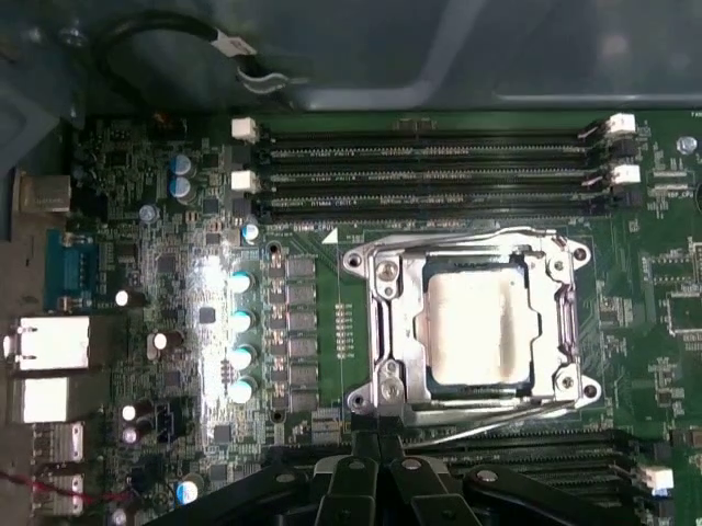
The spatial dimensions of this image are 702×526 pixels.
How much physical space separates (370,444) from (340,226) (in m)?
0.086

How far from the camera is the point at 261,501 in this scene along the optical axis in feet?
0.323

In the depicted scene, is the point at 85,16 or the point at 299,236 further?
the point at 299,236

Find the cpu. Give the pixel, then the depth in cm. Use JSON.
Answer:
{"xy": [475, 326], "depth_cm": 17.1}

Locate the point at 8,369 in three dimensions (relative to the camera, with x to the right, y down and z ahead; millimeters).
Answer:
(-112, 33, 140)

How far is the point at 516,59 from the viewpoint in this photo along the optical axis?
0.152m

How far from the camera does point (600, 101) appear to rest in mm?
183

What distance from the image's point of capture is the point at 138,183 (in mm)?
178

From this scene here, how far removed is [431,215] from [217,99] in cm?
9.8

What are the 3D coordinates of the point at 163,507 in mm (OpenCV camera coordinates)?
(-72, 93, 166)

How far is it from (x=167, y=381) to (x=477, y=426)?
0.125 meters

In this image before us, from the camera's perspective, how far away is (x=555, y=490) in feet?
0.324

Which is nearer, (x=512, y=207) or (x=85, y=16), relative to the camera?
(x=85, y=16)

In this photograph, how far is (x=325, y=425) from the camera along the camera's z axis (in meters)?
0.172

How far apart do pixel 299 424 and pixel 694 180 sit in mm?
200

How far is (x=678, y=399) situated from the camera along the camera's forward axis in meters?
0.180

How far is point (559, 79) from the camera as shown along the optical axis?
0.167 metres
